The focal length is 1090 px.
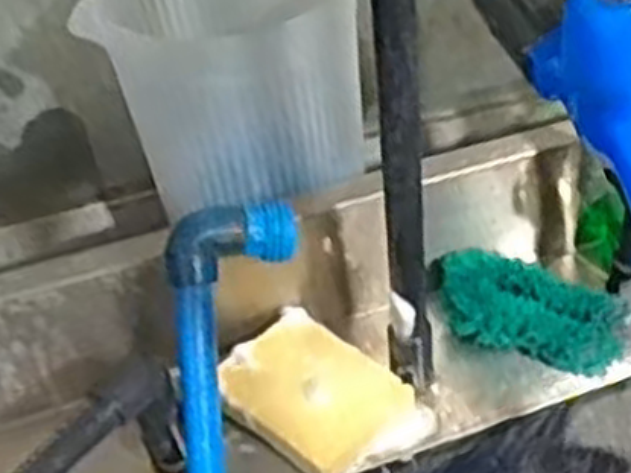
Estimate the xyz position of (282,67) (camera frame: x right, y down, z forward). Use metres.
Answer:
(-0.015, -0.090, 0.623)

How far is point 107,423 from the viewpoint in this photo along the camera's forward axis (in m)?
0.60

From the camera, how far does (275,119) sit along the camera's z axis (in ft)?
2.13

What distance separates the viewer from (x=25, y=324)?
66.4 cm

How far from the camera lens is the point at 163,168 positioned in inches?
27.03

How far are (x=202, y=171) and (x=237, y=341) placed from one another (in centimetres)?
11.4

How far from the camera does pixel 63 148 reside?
77.5 centimetres

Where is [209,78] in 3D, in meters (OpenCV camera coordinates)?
(-0.053, -0.083, 0.623)

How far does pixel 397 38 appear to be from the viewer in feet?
1.64

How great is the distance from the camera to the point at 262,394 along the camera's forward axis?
0.66 m

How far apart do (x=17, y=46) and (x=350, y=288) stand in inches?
9.56

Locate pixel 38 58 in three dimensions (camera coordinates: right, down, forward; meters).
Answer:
(-0.160, -0.105, 0.728)

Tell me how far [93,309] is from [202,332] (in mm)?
74

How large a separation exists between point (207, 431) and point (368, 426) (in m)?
0.09

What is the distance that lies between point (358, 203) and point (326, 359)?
9.7 centimetres

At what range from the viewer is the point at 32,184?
2.578 feet

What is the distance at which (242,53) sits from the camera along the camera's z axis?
24.16 inches
